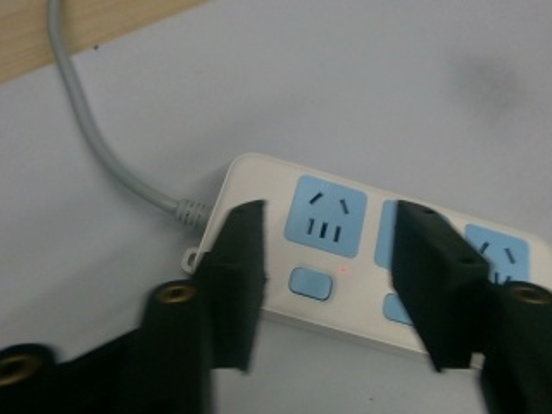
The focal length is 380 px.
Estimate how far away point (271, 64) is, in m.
0.240
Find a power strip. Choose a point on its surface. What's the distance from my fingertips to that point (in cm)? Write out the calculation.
Where the fingertips would meet: pixel (328, 232), depth ≈ 11.4 cm
Power strip: pixel (330, 295), depth ≈ 15.9 cm
Ahead = object depth - fingertip depth = 15.9 - 11.4 = 4.5 cm
Right of the fingertips ≈ 0.5 cm
Down from the fingertips ≈ 3.0 cm
Total distance = sqrt(ahead^2 + right^2 + down^2) = sqrt(4.5^2 + 0.5^2 + 3.0^2) = 5.4 cm
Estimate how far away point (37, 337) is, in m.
0.166
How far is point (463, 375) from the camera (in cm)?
18.6
